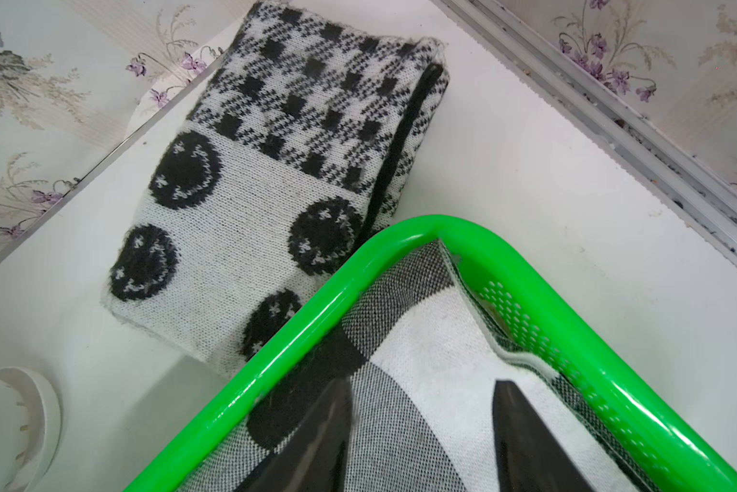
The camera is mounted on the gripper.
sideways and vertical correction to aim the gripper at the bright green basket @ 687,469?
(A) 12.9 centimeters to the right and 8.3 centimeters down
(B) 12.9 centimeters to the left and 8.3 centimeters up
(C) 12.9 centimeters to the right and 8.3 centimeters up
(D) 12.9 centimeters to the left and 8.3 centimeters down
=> A
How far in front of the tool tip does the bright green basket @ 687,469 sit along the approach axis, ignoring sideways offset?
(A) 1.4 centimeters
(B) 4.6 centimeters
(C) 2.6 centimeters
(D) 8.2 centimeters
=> C
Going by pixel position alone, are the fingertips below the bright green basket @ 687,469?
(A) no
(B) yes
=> A
